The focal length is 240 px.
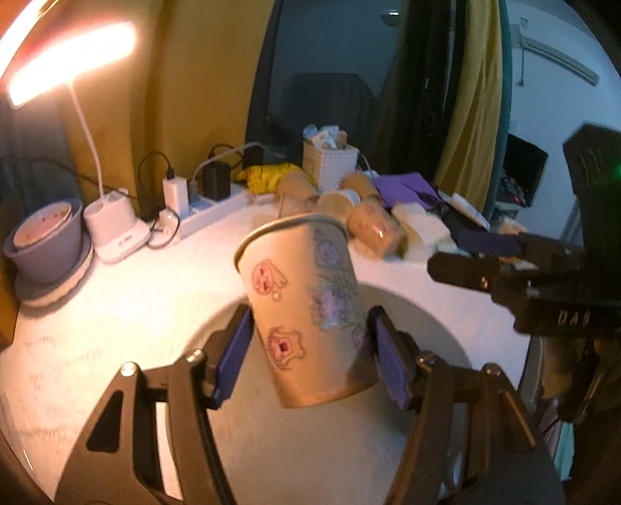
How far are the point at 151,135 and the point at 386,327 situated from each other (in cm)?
43.1

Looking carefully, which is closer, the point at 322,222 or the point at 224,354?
the point at 224,354

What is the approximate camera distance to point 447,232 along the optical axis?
0.332 meters

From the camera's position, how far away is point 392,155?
1.073 metres

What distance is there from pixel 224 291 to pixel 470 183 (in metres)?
1.109

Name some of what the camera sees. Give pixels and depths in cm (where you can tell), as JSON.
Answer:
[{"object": "white bench", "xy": [128, 311], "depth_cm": 21.6}, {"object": "bright desk lamp", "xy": [70, 58]}]

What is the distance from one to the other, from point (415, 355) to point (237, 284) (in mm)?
248

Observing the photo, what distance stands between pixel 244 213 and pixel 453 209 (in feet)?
1.537

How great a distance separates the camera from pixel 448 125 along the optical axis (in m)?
0.831

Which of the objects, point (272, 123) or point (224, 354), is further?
point (272, 123)

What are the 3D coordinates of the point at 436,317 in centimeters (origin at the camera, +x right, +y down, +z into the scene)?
(16.8, 8.5, 27.3)

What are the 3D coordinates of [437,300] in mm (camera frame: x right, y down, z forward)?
(182, 69, 298)

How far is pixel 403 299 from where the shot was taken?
29.2 cm

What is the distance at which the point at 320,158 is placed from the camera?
46.2 cm

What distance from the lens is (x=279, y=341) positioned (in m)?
0.096

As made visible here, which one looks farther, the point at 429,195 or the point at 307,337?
the point at 429,195

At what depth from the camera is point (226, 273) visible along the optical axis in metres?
0.302

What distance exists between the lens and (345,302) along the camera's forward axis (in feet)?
0.340
